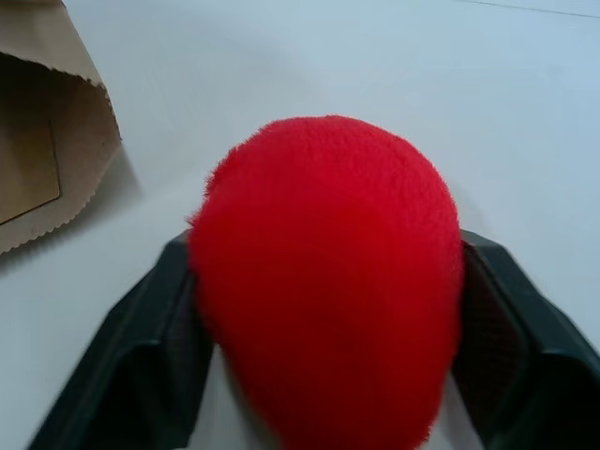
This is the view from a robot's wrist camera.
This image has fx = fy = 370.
Query: Which has the larger distance to the camera, the red plush toy at pixel (329, 272) or the spot at (26, 247)?
Result: The spot at (26, 247).
Query: How far is it from the spot at (230, 325) over to the red plush toy at pixel (329, 272)? [inches]
Result: 0.8 inches.
Query: how far is the spot at (243, 316) from the spot at (26, 247) in real life
[inches]
Result: 2.9 inches.
Query: how far apart the spot at (385, 151) and the spot at (243, 170)
[inches]
Result: 1.1 inches.
